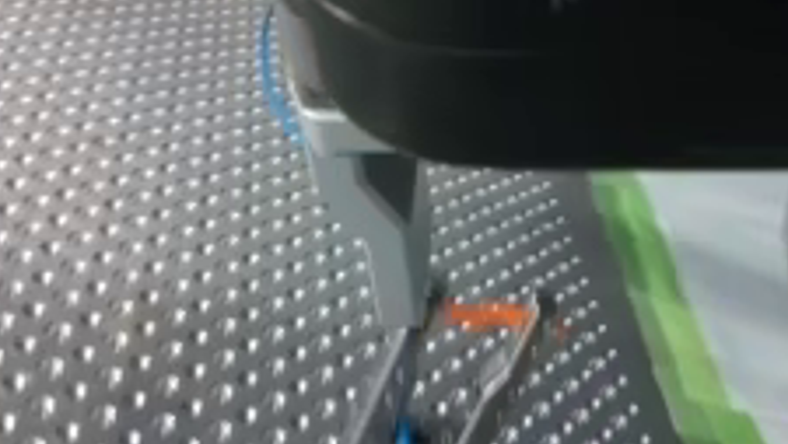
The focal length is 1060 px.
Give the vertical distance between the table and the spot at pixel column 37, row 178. 0.0 cm
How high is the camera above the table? 28.5 cm
